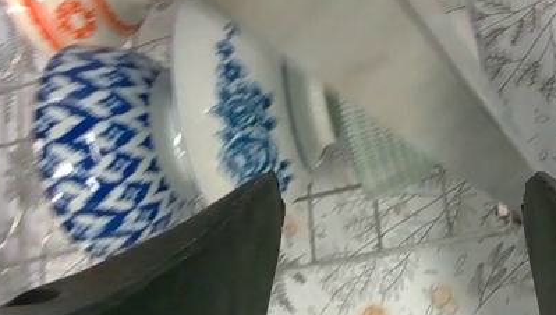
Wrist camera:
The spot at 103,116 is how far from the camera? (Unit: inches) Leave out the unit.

11.8

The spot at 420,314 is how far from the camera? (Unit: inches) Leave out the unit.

13.3

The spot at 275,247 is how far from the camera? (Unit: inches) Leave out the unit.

5.7

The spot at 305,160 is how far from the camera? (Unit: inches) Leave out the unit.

11.3

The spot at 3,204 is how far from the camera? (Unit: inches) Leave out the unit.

20.6

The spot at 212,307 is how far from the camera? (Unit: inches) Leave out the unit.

4.0

